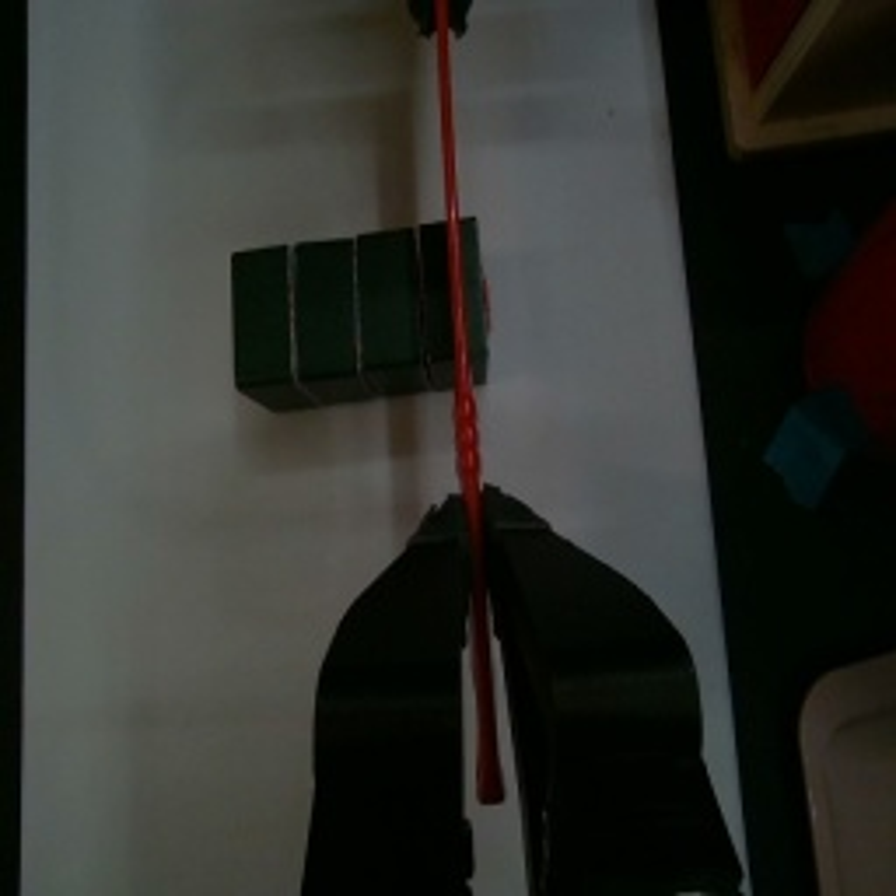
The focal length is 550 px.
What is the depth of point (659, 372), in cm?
18.8
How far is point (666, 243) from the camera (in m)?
0.192
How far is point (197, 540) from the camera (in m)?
0.189
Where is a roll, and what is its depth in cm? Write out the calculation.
Location: (344, 309)
Edges: (293, 325), (359, 319)
Size in the image = sqrt((359 - 293)**2 + (325 - 319)**2) = 66 px
Real size ~ 2.0 cm
Depth = focal length * real size / size in the image = 550 * 2.0 / 66 = 16.7 cm
